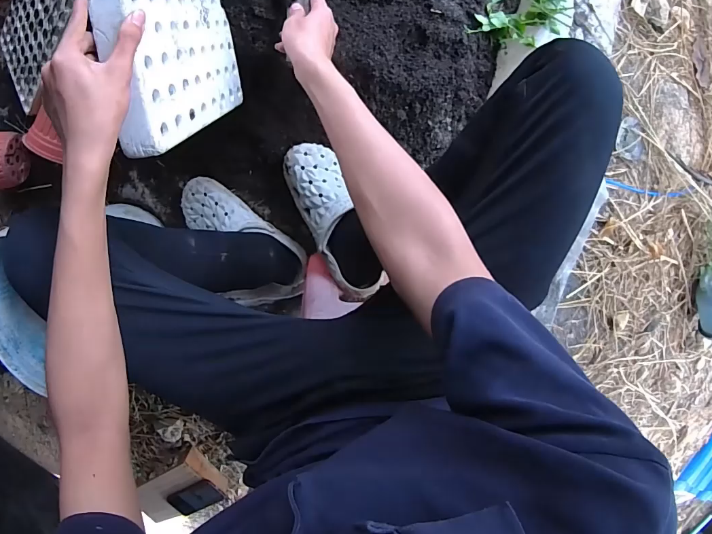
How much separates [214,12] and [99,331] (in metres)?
0.43

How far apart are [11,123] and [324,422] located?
0.98m

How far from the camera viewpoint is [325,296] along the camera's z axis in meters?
0.67

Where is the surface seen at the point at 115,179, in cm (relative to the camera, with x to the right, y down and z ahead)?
(-51.2, -18.3, 77.8)

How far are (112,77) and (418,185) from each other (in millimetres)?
294

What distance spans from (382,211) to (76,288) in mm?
288

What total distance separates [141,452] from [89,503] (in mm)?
827

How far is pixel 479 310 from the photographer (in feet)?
0.98

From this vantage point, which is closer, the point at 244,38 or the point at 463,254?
the point at 463,254

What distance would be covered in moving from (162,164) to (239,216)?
0.703 feet

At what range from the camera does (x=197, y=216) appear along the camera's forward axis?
2.454 feet

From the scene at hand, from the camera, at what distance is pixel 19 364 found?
551mm

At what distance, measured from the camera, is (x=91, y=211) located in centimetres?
28.9

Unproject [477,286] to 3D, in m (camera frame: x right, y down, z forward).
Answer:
(0.096, 0.017, 0.321)

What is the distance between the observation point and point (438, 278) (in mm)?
358

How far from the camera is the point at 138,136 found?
13.42 inches

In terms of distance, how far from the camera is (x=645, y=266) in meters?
0.83

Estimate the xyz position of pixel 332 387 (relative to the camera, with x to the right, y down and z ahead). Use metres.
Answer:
(-0.023, 0.134, 0.451)

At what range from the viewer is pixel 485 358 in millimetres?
278
